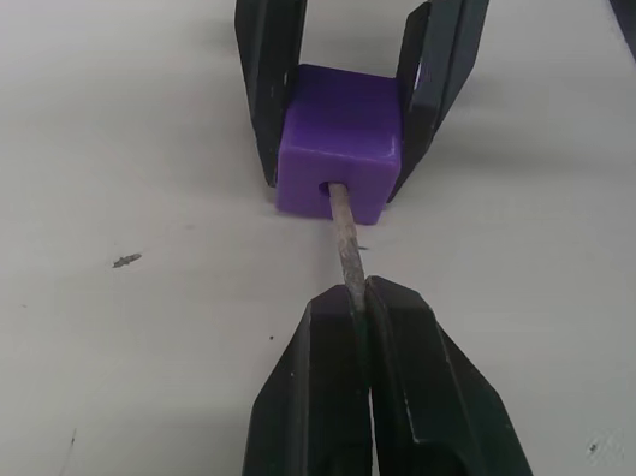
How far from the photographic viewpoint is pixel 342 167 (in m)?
0.117

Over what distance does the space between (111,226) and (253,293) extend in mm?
46

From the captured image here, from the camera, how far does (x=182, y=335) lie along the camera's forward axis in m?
0.114

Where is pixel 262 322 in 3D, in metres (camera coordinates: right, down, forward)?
(-0.014, 0.021, 0.116)

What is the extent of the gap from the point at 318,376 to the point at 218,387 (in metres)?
0.050

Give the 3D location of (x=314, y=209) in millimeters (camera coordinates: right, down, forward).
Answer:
(-1, -8, 131)

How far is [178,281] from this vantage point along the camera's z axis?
122 millimetres

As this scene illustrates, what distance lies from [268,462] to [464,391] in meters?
0.028

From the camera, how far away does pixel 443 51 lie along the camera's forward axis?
0.113 metres

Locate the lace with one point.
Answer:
(348, 238)

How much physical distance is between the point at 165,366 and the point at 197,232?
0.037 m

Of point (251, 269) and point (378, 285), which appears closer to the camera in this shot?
point (378, 285)

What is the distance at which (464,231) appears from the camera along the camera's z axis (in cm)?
13.3

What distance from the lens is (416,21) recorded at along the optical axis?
4.61 inches

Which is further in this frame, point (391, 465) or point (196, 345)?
point (196, 345)

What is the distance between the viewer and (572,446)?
104mm

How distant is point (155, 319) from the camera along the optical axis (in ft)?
0.381
